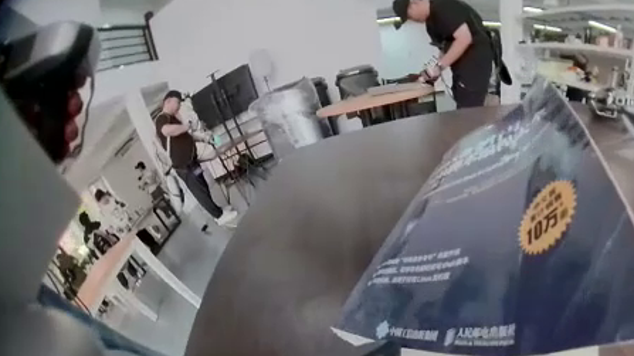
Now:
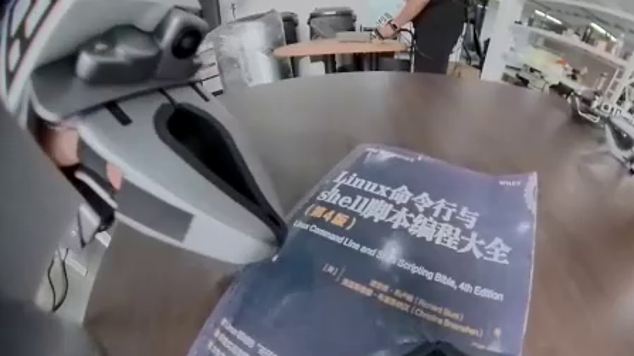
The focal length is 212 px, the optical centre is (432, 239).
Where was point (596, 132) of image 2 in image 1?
[618, 124]
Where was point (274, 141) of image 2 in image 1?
[364, 176]
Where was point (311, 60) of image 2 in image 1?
[347, 117]
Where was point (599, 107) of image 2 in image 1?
[614, 101]
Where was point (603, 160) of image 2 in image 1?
[629, 146]
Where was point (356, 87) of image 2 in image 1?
[410, 130]
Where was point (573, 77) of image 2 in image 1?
[587, 79]
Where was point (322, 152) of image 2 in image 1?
[408, 178]
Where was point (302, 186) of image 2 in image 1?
[403, 201]
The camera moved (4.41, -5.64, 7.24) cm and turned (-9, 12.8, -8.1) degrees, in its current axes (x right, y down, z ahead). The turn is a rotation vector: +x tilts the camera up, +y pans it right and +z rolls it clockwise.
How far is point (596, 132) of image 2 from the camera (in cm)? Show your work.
Same point in image 1: (618, 124)
Lens distortion: too large to triangulate
Depth ≈ 50.7 cm
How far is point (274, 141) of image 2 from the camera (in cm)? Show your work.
Same point in image 1: (364, 176)
Lens distortion: too large to triangulate
Depth ≈ 25.7 cm
